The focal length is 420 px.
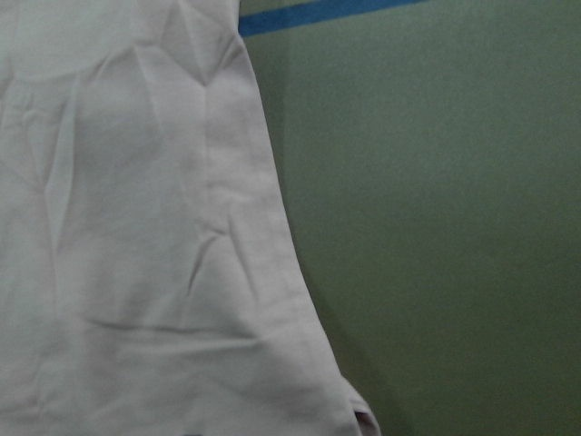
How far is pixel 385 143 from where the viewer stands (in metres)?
0.169

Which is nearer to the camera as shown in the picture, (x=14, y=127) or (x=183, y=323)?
(x=183, y=323)

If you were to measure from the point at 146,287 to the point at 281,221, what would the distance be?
64 mm

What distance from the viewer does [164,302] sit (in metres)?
0.175

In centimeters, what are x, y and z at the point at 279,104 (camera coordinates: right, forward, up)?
(-0.5, 17.8, 4.8)

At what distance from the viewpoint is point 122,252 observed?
0.180 m

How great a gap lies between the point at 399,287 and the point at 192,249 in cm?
8.6

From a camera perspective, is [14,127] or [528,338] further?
[14,127]

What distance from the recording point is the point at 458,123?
6.48 inches

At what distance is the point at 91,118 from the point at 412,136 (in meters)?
0.142

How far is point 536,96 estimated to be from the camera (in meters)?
0.161

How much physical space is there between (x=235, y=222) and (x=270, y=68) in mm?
67

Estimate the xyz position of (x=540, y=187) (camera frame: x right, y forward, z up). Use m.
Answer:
(0.093, 0.157, 0.011)

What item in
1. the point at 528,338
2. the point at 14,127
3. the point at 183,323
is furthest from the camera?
the point at 14,127

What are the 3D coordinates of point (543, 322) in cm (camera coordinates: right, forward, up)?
(9.1, 15.2, -3.8)

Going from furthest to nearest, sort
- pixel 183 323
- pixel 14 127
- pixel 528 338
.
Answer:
1. pixel 14 127
2. pixel 183 323
3. pixel 528 338

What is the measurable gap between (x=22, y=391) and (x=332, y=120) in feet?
0.576

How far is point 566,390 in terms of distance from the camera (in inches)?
5.83

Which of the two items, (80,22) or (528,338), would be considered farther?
(80,22)

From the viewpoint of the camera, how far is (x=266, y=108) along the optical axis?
179 millimetres

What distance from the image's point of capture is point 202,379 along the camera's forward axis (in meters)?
0.169

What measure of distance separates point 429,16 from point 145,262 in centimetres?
15.6

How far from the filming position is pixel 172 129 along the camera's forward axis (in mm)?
184
